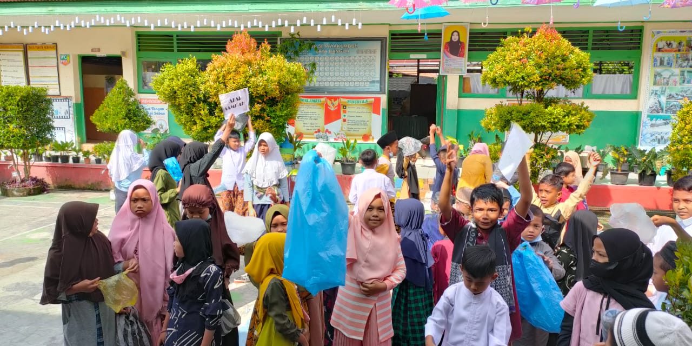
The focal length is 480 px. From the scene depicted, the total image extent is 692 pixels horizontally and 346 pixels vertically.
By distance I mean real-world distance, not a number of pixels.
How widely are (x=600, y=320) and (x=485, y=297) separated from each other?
1.82 ft

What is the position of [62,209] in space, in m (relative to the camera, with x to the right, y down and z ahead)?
(-1.68, 0.22, 2.85)

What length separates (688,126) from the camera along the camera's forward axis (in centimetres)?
695

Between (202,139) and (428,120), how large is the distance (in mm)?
7484

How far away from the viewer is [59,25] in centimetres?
1072

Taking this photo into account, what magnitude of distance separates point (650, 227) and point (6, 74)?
14.9m

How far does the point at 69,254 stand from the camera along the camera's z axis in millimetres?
2836

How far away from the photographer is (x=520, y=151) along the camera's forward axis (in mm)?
2512

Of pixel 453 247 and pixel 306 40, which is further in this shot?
pixel 306 40

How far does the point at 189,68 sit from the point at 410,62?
21.8 ft

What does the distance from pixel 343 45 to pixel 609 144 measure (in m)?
6.12

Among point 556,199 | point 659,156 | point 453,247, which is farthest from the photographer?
point 659,156

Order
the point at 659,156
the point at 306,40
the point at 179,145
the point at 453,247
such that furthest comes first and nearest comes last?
the point at 306,40, the point at 659,156, the point at 179,145, the point at 453,247

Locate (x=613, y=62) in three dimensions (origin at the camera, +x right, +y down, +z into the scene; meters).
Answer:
(5.66, -2.34, 10.13)

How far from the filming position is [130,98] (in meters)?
10.2

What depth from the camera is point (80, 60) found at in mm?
12406

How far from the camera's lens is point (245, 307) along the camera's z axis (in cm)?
458

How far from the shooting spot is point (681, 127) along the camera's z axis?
7.09 metres

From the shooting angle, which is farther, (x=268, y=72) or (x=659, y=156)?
(x=659, y=156)

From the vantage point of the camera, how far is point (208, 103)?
6375 millimetres

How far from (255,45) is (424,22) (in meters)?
4.57

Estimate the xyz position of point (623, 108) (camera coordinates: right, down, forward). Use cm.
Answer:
(589, -137, 1015)

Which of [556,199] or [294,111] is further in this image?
[294,111]
